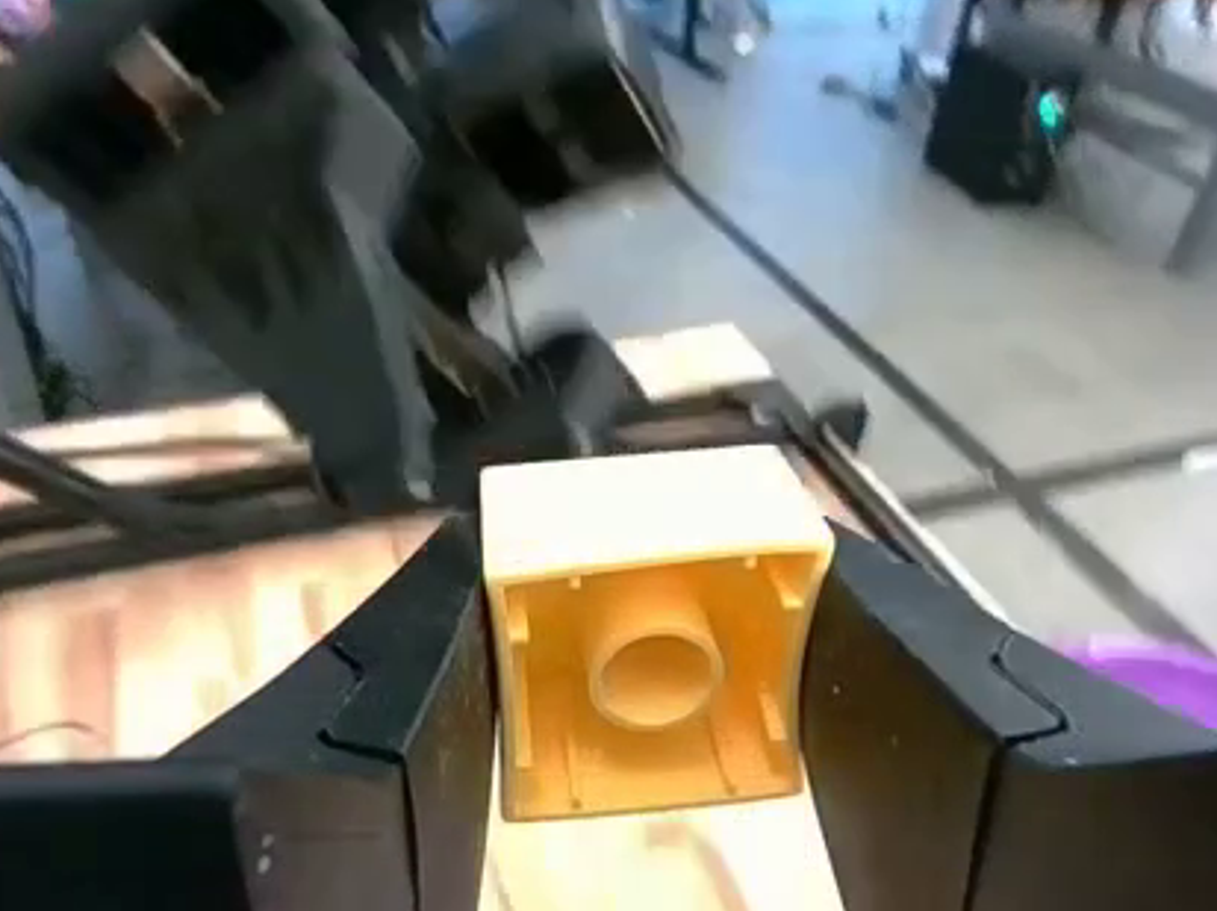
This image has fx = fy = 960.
To grasp the yellow block, the gripper must open about 30 mm.
The yellow block lies at roughly 86 mm from the camera.
